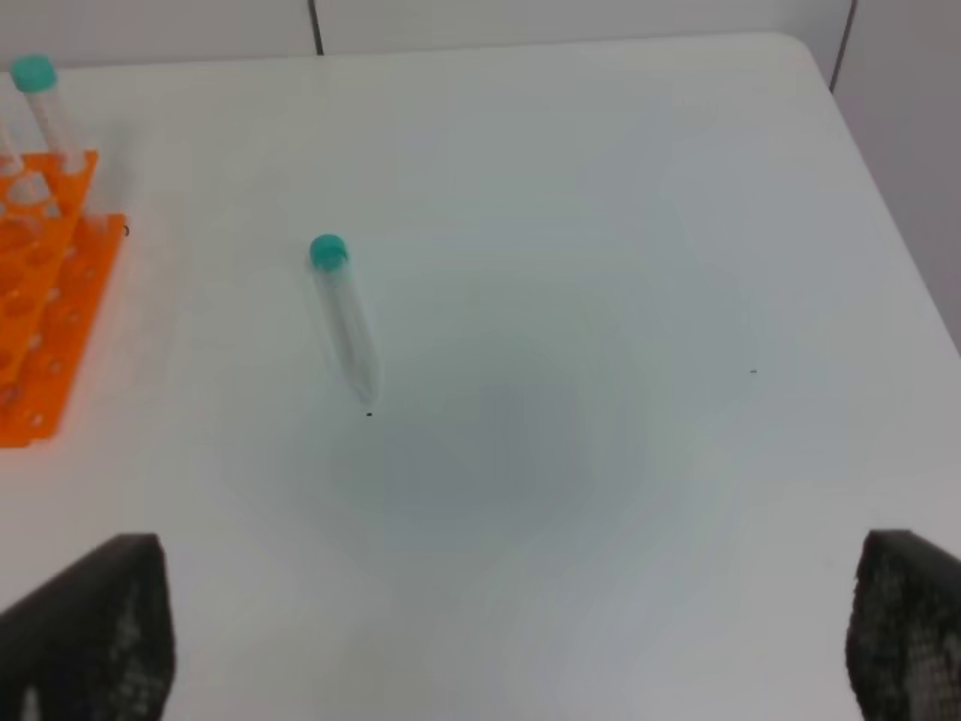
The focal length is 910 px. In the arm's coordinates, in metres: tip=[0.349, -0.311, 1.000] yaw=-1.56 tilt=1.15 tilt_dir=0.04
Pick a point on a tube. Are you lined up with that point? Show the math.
Tube: pixel (343, 316)
Where the gripper would land if it went straight down: below the picture
Error right in the picture ≈ -0.084 m
Error up in the picture ≈ 0.309 m
Picture right, in the arm's axes = (cos(yaw), sin(yaw)) = (cos(-1.56), sin(-1.56)) = (0.011, -1.000)
Picture up, in the arm's axes = (-sin(yaw), cos(yaw)) = (1.000, 0.011)
Move = error right × picture right + error up × picture up = -0.084 × (0.011, -1.000) + 0.309 × (1.000, 0.011) = (0.308, 0.087) m
Goal = tip + move = (0.349, -0.311) + (0.308, 0.087) = (0.657, -0.224) m
Distance to move = √(0.308² + 0.087²) = 0.320 m
Lined up (within 0.02 m)? 0.320 ≥ 0.02, so no
